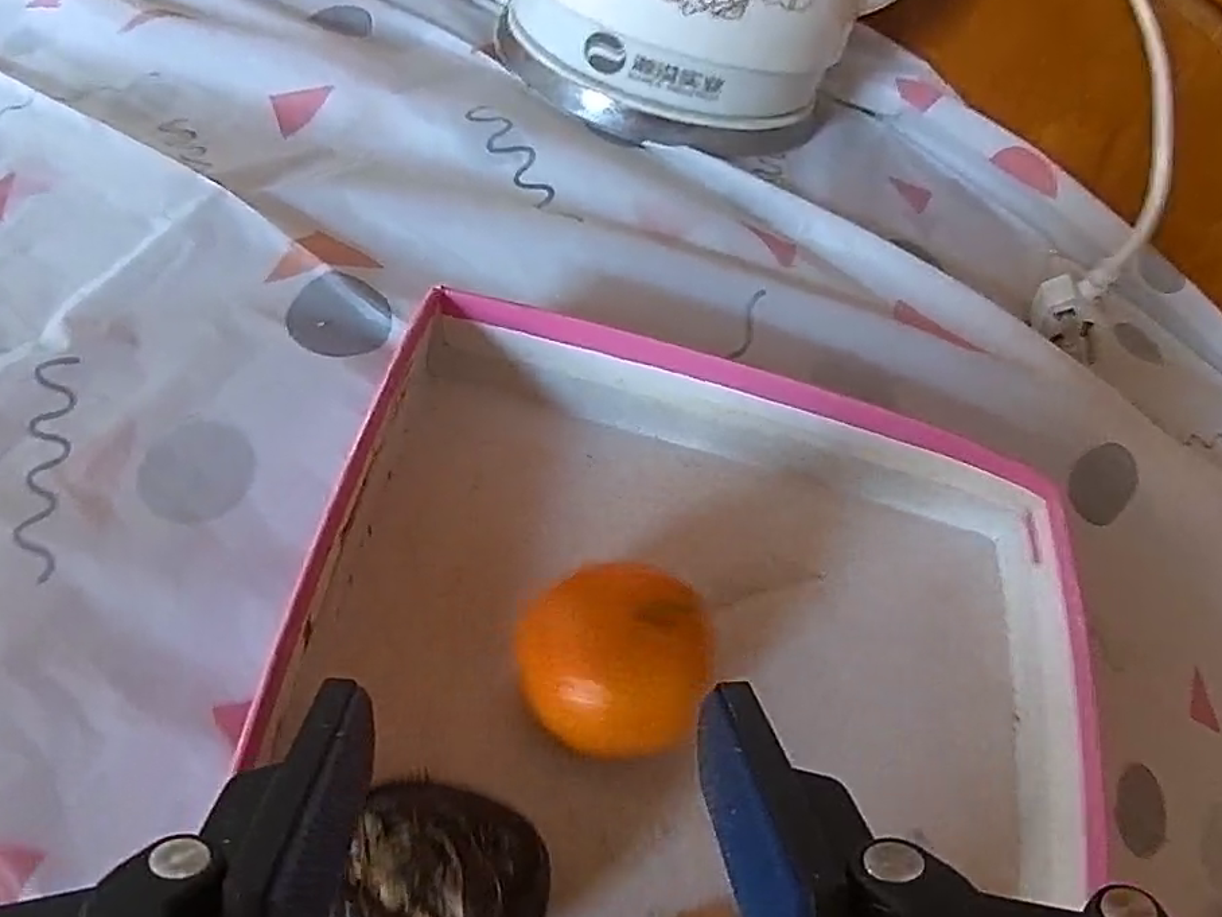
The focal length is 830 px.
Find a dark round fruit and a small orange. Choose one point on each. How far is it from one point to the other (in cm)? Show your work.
Dark round fruit: at (444, 871), depth ≈ 13.1 cm
Small orange: at (617, 647), depth ≈ 15.3 cm
Difference across the image ≈ 4.8 cm
Depth difference = 15.3 - 13.1 = 2.2 cm
Distance = sqrt(difference across the image^2 + depth difference^2) = sqrt(4.8^2 + 2.2^2) = 5.3 cm
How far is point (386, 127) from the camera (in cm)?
28.0
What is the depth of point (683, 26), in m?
0.272
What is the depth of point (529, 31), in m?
0.313
